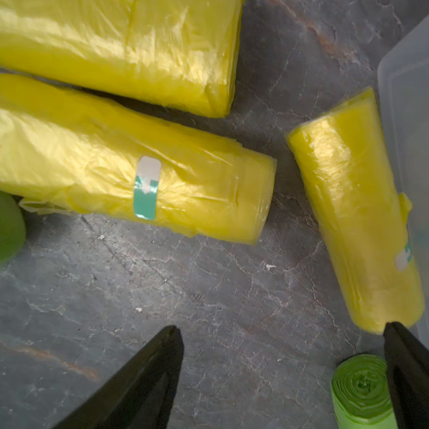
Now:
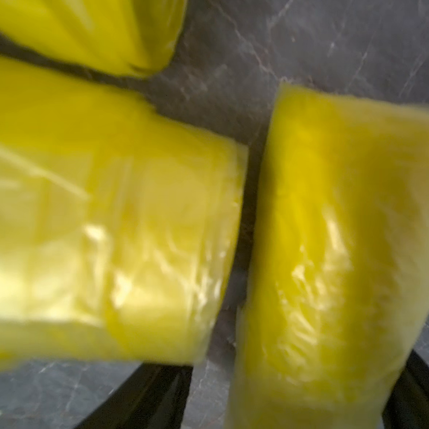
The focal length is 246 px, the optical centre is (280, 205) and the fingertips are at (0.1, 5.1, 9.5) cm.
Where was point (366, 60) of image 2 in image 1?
[318, 98]
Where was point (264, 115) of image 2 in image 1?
[272, 131]
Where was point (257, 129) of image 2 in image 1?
[269, 138]
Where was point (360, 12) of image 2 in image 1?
[311, 78]
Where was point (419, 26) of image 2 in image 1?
[342, 79]
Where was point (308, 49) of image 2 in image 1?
[289, 98]
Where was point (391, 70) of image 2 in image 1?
[333, 101]
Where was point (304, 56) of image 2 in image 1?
[288, 101]
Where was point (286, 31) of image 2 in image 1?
[277, 92]
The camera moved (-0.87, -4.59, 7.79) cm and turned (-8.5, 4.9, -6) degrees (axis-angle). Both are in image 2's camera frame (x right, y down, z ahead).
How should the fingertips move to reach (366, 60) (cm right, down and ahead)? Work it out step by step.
Same point in image 1: (318, 98)
Lens distortion: small
With the camera's turn undone = (318, 98) rotated by (8.5, -4.9, 6) degrees = (312, 57)
Disparity in x = 312 - 366 = -54 px
Pixels from centre = 312 - 280 = 32 px
Depth = (focal length * move right - pixels from centre * move ahead) / disparity = (246 * (-0.87) - 32 * 7.79) / (-54) = (-214.02 - 249.28) / (-54) = -463.3 / (-54) = 8.6 cm
Right of the camera: about 3.0 cm
Down from the camera: about -4.7 cm
Offset = (right, down, depth) - fingertips = (3.0, -4.7, 8.6) - (0.1, 5.1, 9.5) = (2.9, -9.8, -0.9) cm
Between the fingers? no
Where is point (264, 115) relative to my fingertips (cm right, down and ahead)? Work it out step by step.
Same point in image 1: (272, 131)
Lens distortion: small, but non-square pixels can throw off triangulation
Depth: about 8.3 cm
Right of the camera: about -0.5 cm
Down from the camera: about -2.8 cm
Offset = (right, down, depth) - fingertips = (-0.5, -2.8, 8.3) - (0.1, 5.1, 9.5) = (-0.6, -7.9, -1.2) cm
Between the fingers? no
